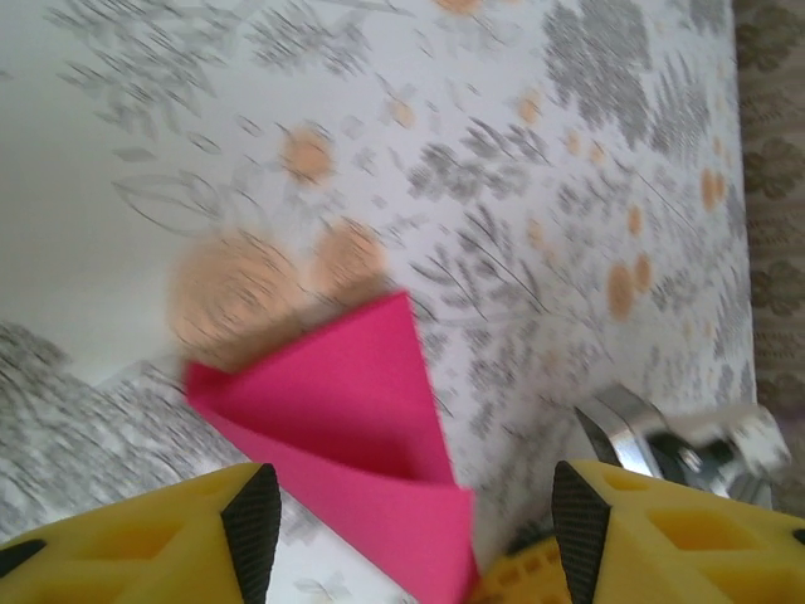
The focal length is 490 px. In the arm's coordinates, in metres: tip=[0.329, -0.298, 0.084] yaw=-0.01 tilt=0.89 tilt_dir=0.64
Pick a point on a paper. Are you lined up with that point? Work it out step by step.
Paper: pixel (340, 408)
Spot straight below the gripper: (259, 431)
Offset right in the picture ≈ 0.029 m
Offset up in the picture ≈ 0.002 m
Picture right, in the arm's axes = (cos(yaw), sin(yaw)) = (cos(-0.01), sin(-0.01)) = (1.000, -0.010)
Picture up, in the arm's axes = (-sin(yaw), cos(yaw)) = (0.010, 1.000)
Move = offset right × picture right + offset up × picture up = 0.029 × (1.000, -0.010) + 0.002 × (0.010, 1.000) = (0.029, 0.002) m
New position = tip + move = (0.329, -0.298) + (0.029, 0.002) = (0.358, -0.296) m
Length of the move = √(0.029² + 0.002²) = 0.029 m
Lined up (within 0.02 m)? 0.029 ≥ 0.02, so no
